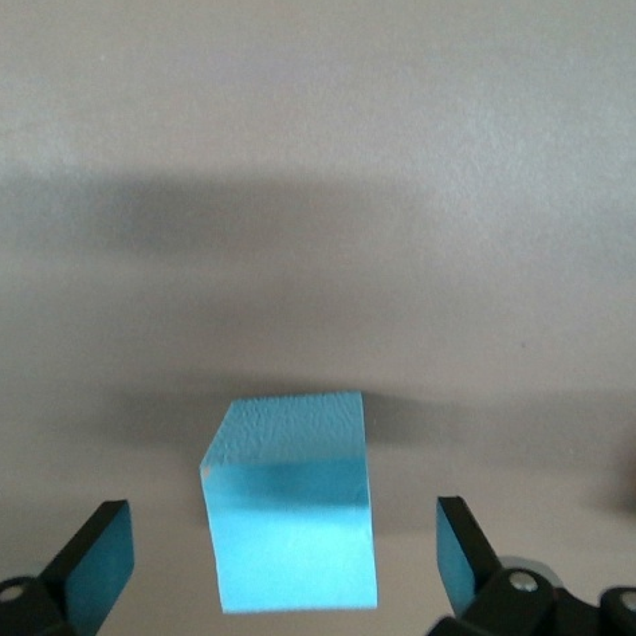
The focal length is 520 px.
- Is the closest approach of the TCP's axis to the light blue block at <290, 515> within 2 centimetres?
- Yes
